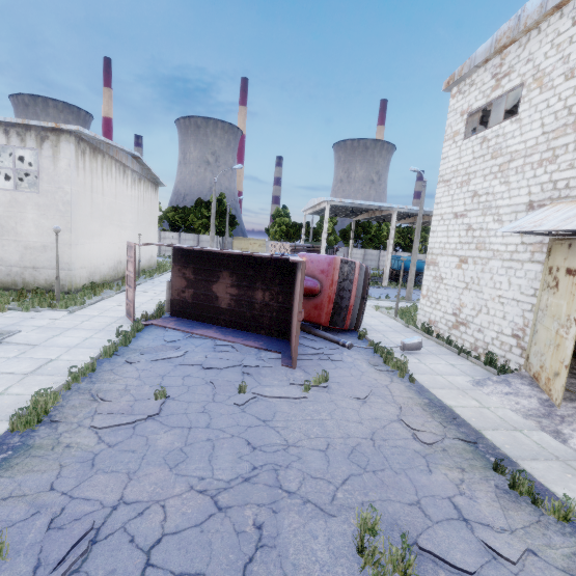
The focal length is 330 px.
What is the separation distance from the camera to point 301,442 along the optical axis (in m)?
6.05

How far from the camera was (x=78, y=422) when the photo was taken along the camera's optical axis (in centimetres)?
602

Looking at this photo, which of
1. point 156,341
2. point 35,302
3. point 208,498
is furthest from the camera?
point 35,302

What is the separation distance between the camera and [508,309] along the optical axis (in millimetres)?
10980

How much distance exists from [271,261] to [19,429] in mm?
8222

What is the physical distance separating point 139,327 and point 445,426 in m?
9.86

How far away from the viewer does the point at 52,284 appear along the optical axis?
1668cm

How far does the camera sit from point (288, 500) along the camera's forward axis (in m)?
4.64

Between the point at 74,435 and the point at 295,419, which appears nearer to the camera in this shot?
the point at 74,435

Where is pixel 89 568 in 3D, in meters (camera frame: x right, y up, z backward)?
(-2.11, -2.98, -3.45)

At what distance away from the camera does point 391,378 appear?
31.4 ft

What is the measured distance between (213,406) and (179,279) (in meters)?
7.74

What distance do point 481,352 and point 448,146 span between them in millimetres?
9118

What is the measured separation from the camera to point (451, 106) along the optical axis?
591 inches

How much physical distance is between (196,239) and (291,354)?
1665 inches

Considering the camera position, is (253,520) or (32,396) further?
(32,396)

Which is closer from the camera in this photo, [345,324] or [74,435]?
[74,435]

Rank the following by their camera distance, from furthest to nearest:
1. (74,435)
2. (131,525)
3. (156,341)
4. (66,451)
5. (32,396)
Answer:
(156,341) > (32,396) > (74,435) > (66,451) > (131,525)

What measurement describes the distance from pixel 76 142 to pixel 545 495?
21142 mm

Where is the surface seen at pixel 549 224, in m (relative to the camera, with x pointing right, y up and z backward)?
(6.34, 1.53, -8.16)

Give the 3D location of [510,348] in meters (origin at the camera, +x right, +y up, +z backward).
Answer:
(7.16, -1.95, -10.77)

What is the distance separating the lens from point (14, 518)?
152 inches

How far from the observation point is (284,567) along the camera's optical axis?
3659 millimetres
